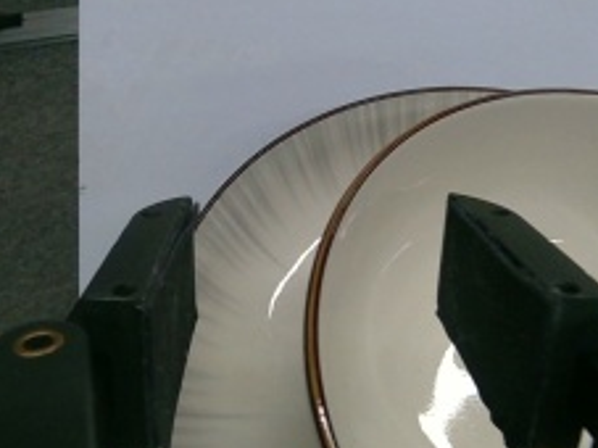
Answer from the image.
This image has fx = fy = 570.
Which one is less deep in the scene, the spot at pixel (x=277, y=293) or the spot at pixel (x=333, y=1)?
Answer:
the spot at pixel (x=277, y=293)
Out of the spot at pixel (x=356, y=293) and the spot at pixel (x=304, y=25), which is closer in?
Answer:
the spot at pixel (x=356, y=293)
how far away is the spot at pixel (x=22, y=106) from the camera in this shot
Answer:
approx. 41.3 inches
